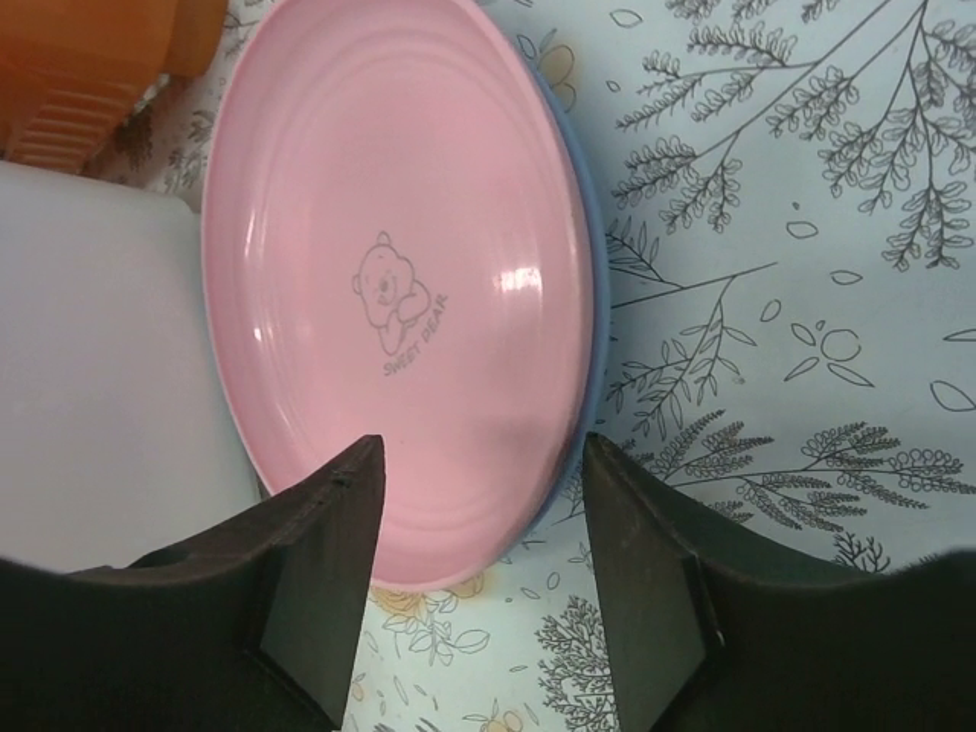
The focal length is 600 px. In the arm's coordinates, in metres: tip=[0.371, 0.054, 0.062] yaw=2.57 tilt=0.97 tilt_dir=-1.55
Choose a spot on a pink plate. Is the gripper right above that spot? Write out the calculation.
Pink plate: pixel (398, 278)
Where the gripper would land: (546, 431)
Error right in the picture ≈ -0.066 m
Error up in the picture ≈ 0.045 m
Picture right, in the arm's axes = (cos(yaw), sin(yaw)) = (cos(2.57), sin(2.57)) = (-0.841, 0.541)
Picture up, in the arm's axes = (-sin(yaw), cos(yaw)) = (-0.541, -0.841)
Move = error right * picture right + error up * picture up = -0.066 * (-0.841, 0.541) + 0.045 * (-0.541, -0.841) = (0.031, -0.074) m
Target = tip + move = (0.371, 0.054) + (0.031, -0.074) = (0.402, -0.020) m
Distance to move = sqrt(0.031^2 + (-0.074)^2) = 0.080 m
Lined up (within 0.02 m)? 0.080 >= 0.02, so no
